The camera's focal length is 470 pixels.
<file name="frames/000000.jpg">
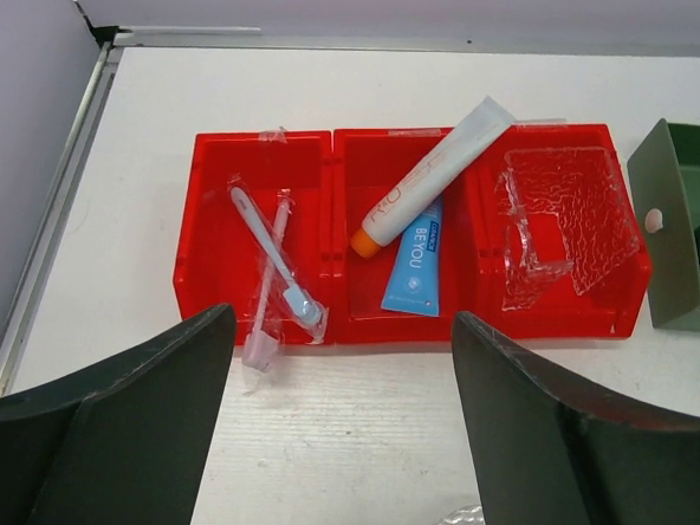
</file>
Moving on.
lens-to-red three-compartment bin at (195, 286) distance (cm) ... 37
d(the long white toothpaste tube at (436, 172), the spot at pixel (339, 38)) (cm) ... 29
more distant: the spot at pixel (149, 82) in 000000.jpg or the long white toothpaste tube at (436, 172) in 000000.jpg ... spot at pixel (149, 82) in 000000.jpg
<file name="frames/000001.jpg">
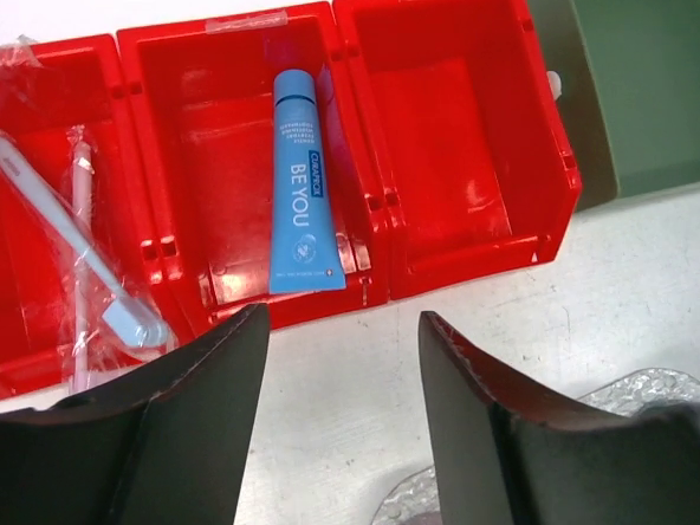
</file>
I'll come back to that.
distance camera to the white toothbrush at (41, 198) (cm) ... 28
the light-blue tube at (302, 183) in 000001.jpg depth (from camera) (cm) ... 29
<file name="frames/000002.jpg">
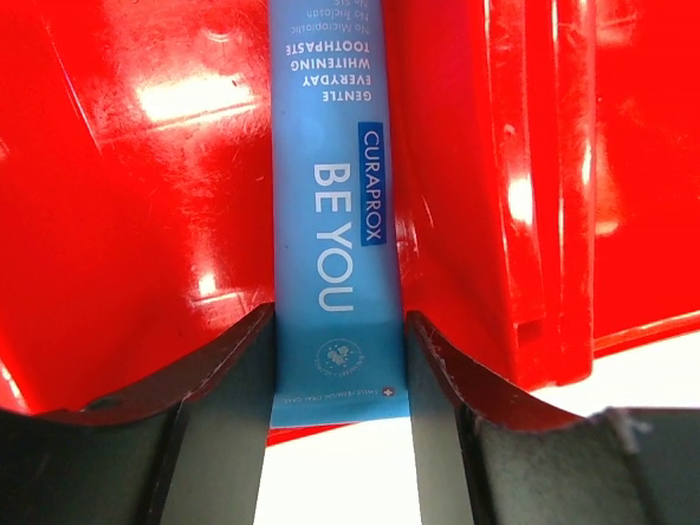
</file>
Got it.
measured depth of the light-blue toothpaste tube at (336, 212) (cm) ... 12
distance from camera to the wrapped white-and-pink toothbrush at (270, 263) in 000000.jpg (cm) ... 40
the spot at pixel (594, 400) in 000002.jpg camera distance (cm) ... 22
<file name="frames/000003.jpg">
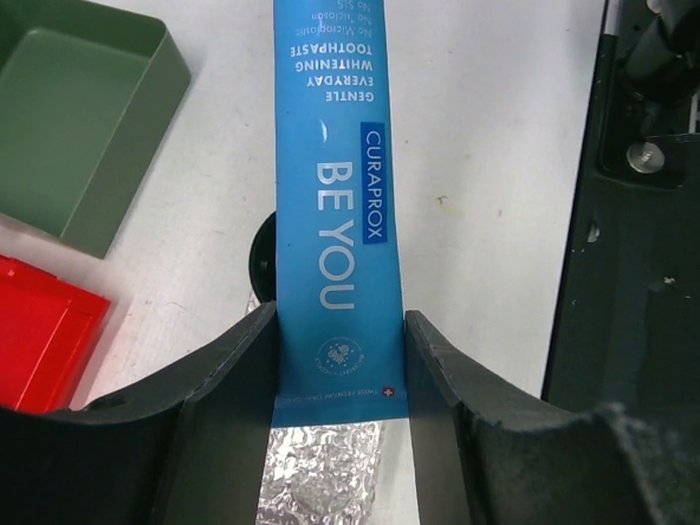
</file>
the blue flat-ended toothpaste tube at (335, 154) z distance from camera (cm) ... 12
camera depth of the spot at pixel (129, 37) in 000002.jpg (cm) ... 14
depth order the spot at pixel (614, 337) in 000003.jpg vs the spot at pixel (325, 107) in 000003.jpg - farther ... spot at pixel (614, 337) in 000003.jpg
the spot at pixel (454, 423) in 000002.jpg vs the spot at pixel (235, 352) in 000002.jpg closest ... spot at pixel (454, 423) in 000002.jpg
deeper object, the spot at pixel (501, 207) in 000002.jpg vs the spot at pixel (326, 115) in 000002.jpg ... spot at pixel (326, 115) in 000002.jpg
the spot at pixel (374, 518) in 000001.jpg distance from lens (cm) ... 31
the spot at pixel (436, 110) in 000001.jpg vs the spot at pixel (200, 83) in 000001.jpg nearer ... spot at pixel (200, 83) in 000001.jpg
